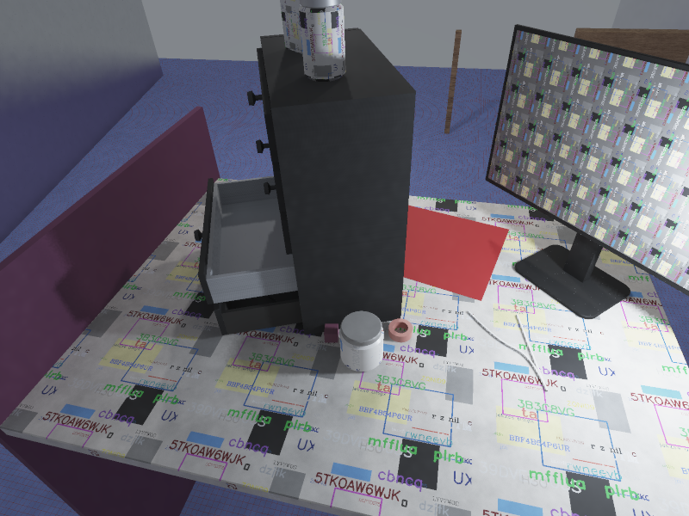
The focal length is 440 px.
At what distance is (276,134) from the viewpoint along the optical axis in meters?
0.670

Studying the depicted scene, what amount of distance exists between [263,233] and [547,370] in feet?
2.262

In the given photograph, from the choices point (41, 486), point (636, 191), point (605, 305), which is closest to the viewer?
point (636, 191)

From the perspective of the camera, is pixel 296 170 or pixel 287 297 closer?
pixel 296 170

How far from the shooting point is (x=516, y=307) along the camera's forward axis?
1011 mm

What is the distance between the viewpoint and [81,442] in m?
0.800

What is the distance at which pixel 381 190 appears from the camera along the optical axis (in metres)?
0.769

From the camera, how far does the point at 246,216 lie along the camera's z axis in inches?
44.38

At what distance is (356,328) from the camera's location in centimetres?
85.6

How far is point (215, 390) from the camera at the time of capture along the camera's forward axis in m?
0.873

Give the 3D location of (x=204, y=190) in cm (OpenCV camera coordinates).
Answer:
(-45.7, -22.1, 144.1)

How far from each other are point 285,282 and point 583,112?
27.17 inches

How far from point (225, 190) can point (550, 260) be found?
852mm

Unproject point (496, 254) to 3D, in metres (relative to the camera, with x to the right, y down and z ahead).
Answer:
(0.398, -0.010, 1.156)

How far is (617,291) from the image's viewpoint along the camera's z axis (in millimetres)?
1022

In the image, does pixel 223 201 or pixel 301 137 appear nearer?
pixel 301 137

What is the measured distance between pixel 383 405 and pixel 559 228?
0.753 meters
